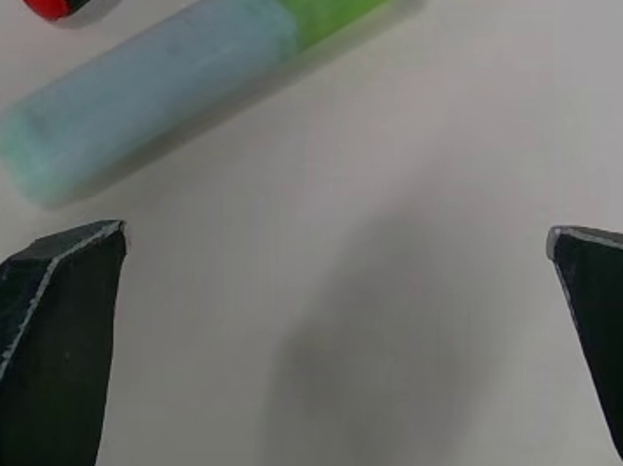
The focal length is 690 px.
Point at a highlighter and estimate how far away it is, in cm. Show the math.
Position in the image: (196, 61)
Opposite edges: (173, 16), (222, 100)
Span in pixels = √((222 - 173)² + (100 - 16)²) = 97 px
True span ≈ 2.8 cm
Depth = focal length × true span / span in pixels = 690 × 2.8 / 97 = 19.9 cm
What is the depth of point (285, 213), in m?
0.169
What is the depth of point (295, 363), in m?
0.147
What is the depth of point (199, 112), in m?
0.186
